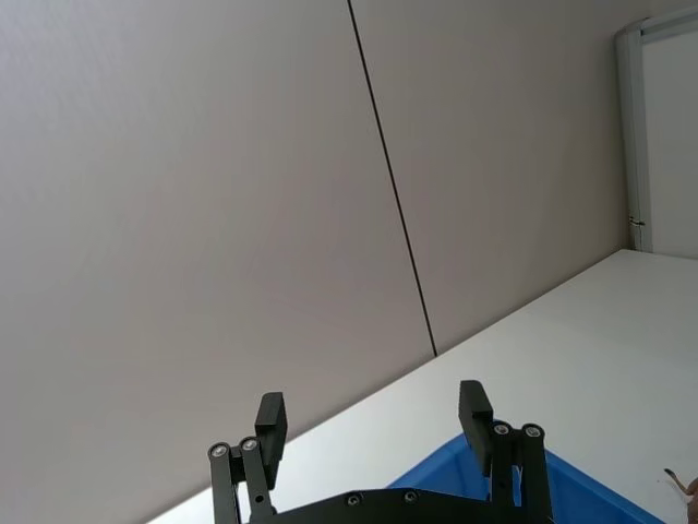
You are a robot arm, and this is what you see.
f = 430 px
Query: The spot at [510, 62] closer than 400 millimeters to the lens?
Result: no
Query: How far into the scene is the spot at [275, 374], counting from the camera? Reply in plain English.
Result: About 505 millimeters from the camera.
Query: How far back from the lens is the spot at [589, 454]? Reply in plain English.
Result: Approximately 398 millimeters.
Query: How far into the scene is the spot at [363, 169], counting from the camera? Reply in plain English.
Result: It's 514 millimeters away.
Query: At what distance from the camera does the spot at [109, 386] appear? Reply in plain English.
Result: Close to 425 millimeters.
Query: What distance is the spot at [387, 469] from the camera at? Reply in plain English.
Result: I'd estimate 441 millimeters.
